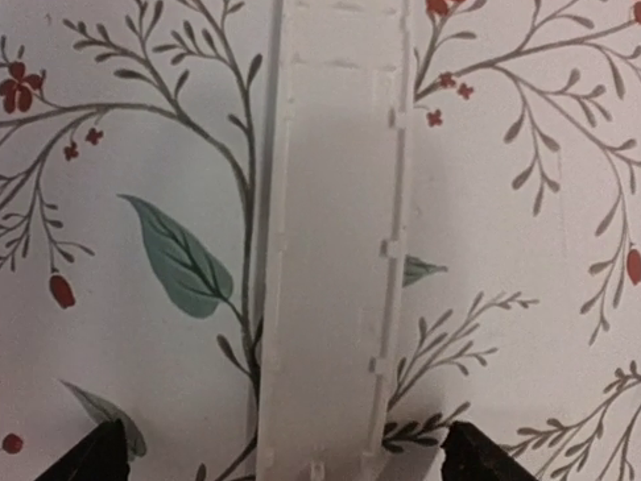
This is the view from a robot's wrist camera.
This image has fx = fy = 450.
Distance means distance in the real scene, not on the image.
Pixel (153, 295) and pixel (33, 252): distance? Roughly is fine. Roughly 0.03 m.
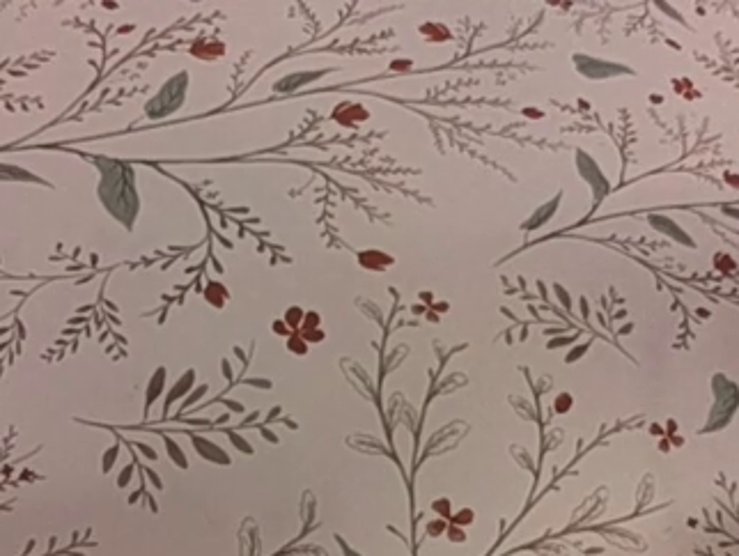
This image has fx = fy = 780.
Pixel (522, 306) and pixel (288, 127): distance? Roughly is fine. Roughly 0.12 m.
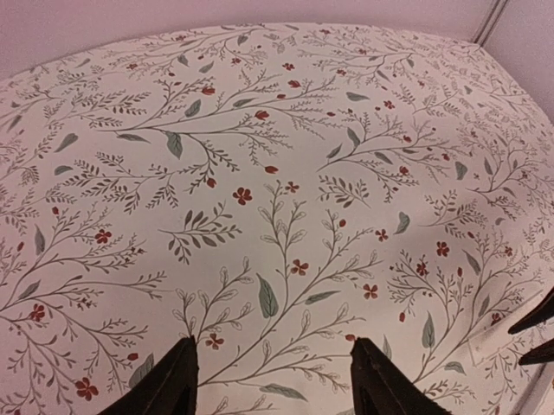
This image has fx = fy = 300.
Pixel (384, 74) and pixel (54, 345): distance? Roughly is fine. Roughly 0.50 m.
